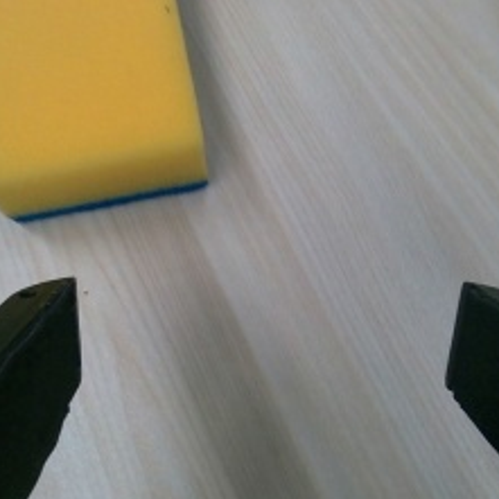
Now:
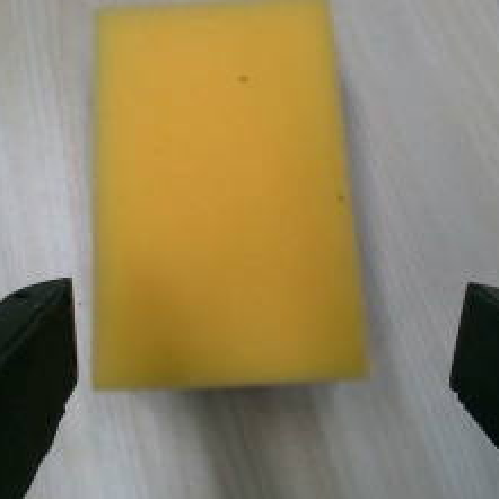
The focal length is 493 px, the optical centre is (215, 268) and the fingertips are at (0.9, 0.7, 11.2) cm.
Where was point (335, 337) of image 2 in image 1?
[171, 110]
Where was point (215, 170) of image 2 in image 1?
out of view
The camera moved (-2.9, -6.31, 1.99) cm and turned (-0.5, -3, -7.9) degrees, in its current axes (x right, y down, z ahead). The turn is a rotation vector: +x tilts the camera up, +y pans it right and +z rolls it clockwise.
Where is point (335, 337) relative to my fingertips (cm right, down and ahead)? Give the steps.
Same point in image 1: (171, 110)
Lens distortion: small
With the camera's turn undone = (171, 110) rotated by (0.5, 3, 7.9) degrees = (219, 103)
Shift in y = 103 - 337 = -234 px
Pixels from centre = 103 - 268 = -165 px
Depth = (focal length * move down - pixels from centre * move ahead) / shift = (493 * (-6.31) - (-165) * 1.99) / (-234) = (-3110.83 - (-328.35)) / (-234) = -2782.48 / (-234) = 11.9 cm
Right of the camera = (x - centre x) * depth / focal length = (335 - 215) * 11.9 / 493 = 2.9 cm
Down from the camera = (y - centre y) * depth / focal length = (337 - 268) * 11.9 / 493 = 1.7 cm
Offset = (right, down, depth) - fingertips = (2.9, 1.7, 11.9) - (0.9, 0.7, 11.2) = (2.0, 1.0, 0.7) cm
Between the fingers? maybe
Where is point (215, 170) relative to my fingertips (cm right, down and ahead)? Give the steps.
Same point in image 1: out of view, so can't triangulate
Depth: about 13.2 cm
Right of the camera = (x - centre x) * depth / focal length = (215 - 215) * 13.2 / 493 = 0.0 cm
Down from the camera = (y - centre y) * depth / focal length = (170 - 268) * 13.2 / 493 = -2.6 cm
Offset = (right, down, depth) - fingertips = (0.0, -2.6, 13.2) - (0.9, 0.7, 11.2) = (-0.9, -3.3, 2.0) cm
Between the fingers? no
